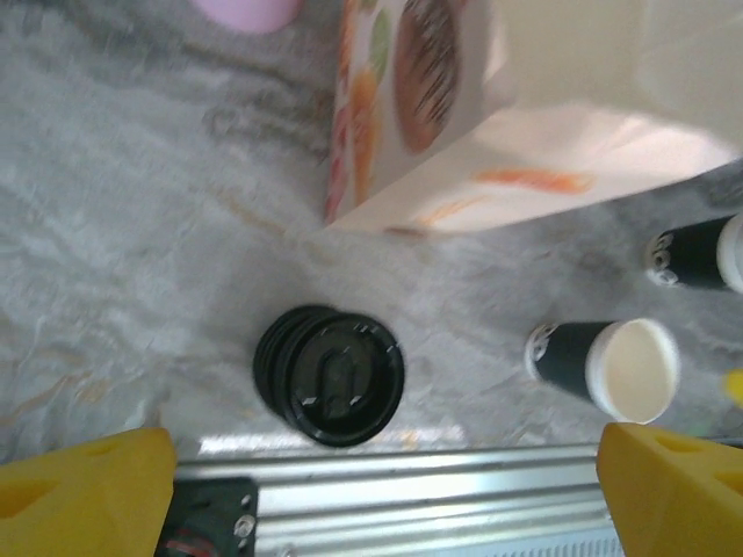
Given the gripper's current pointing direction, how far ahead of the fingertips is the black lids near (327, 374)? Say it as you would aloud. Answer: one hundred eighty-one millimetres
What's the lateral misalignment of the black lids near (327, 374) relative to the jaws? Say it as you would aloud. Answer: left by thirty-seven millimetres
